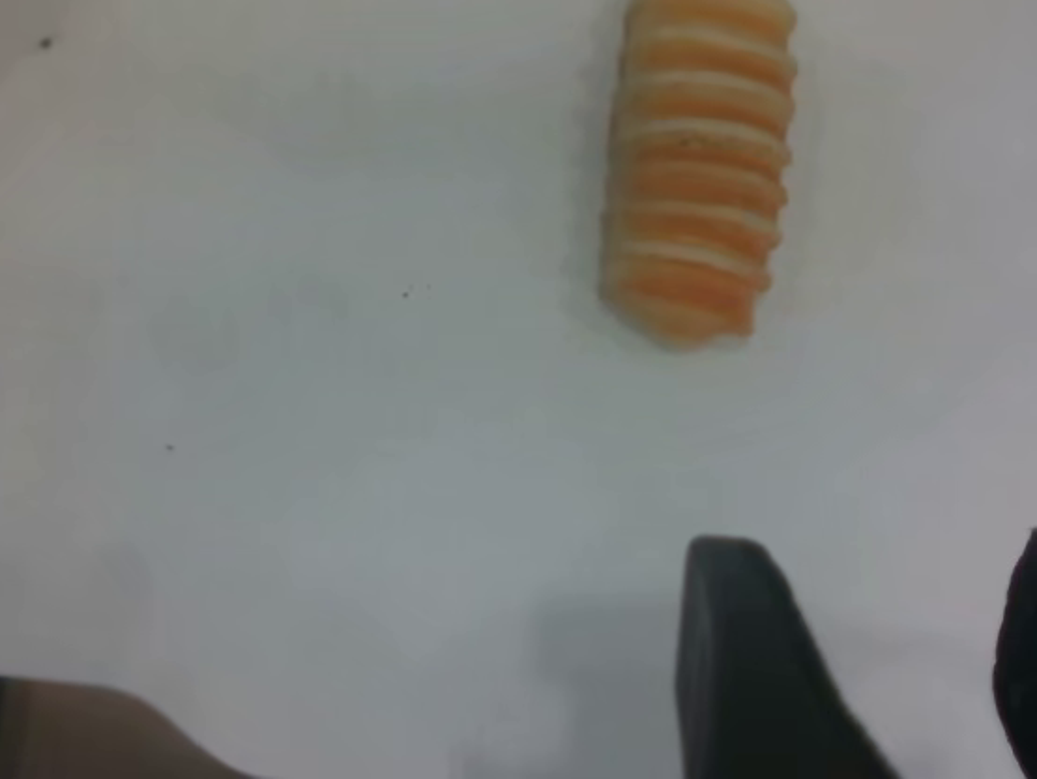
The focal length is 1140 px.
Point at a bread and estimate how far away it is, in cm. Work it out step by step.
Pixel: (702, 109)
Opposite edges: (611, 139), (791, 158)
Size in pixels = √((791 - 611)² + (158 - 139)²) = 181 px
Actual size ≈ 6.3 cm
Depth = focal length × actual size / size in pixels = 1140 × 6.3 / 181 = 39.7 cm
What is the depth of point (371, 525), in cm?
40.4
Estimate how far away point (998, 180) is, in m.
0.43
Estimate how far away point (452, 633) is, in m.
0.40
